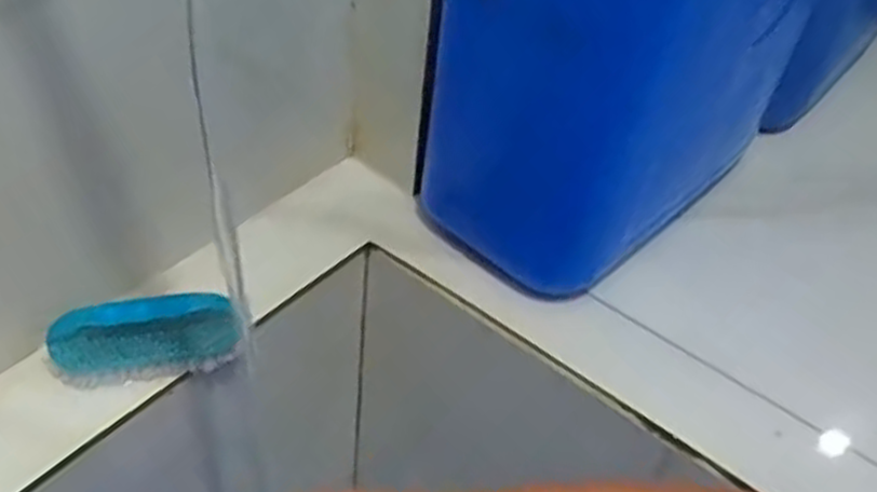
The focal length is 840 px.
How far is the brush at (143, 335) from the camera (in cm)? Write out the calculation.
Edge pixels: (47, 353), (239, 324)
Actual size across the line of sight ~ 12.7 cm
Size in pixels = sqrt((239 - 47)**2 + (353 - 324)**2) = 194 px
Distance from the camera = focal length * actual size / size in pixels = 840 * 12.7 / 194 = 55.0 cm
